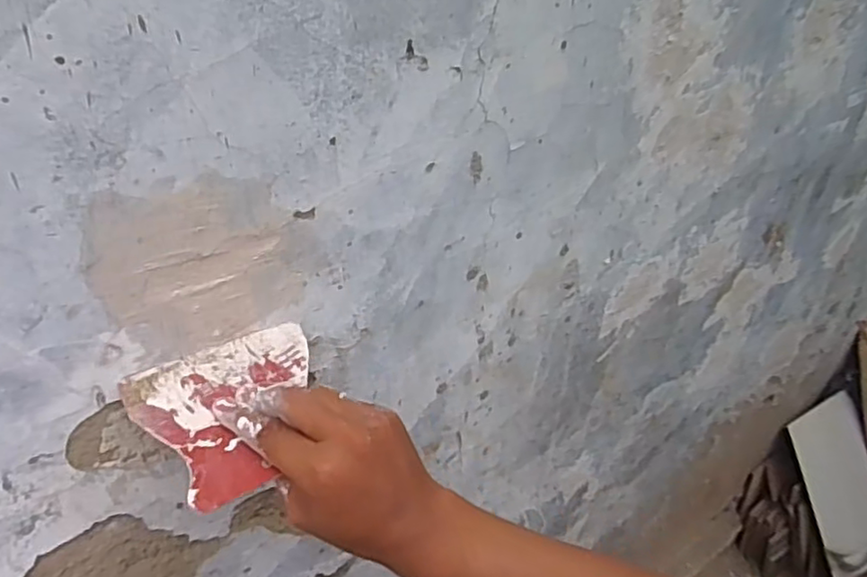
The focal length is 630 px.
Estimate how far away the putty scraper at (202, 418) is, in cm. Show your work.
Endpoints: (128, 417), (309, 352)
Physical size ≈ 12.6 cm
Size in pixels = sqrt((309 - 128)^2 + (417 - 352)^2) = 192 px
Depth = focal length * physical size / size in pixels = 630 * 12.6 / 192 = 41.3 cm
